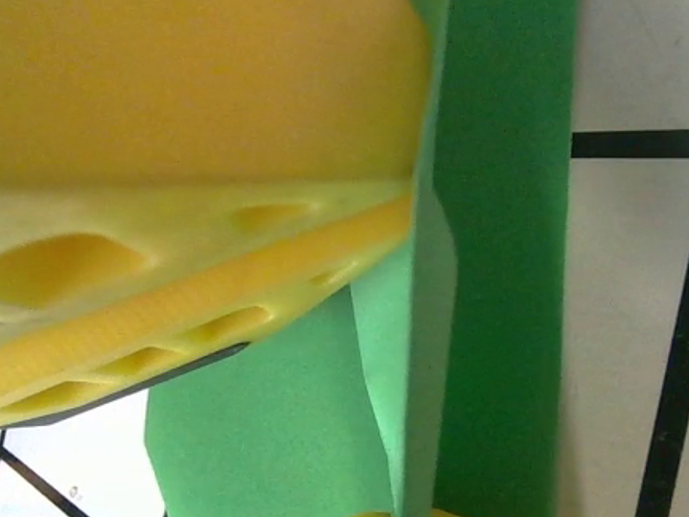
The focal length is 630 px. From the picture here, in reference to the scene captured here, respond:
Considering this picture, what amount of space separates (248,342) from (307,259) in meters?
0.030

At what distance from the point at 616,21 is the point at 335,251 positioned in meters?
0.061

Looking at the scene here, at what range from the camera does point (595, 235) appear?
0.088m

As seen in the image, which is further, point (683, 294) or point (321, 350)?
point (321, 350)

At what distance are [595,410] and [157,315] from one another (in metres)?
0.059

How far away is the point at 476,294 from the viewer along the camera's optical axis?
0.319 feet

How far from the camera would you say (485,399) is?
3.65 inches

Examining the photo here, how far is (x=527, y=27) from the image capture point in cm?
10.1

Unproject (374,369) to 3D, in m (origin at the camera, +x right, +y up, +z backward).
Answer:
(0.005, -0.019, -0.108)

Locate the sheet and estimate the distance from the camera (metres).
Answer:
[512,241], 0.095 metres

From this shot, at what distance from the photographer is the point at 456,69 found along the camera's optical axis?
10.7cm

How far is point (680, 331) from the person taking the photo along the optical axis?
3.04 inches

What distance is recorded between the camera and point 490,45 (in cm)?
10.5

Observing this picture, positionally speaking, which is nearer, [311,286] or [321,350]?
[311,286]

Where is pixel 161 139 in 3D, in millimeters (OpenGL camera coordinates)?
(-10, 6, -36)

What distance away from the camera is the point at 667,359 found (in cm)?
7.7

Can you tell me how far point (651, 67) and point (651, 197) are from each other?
1.9cm

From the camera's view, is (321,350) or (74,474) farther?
(74,474)
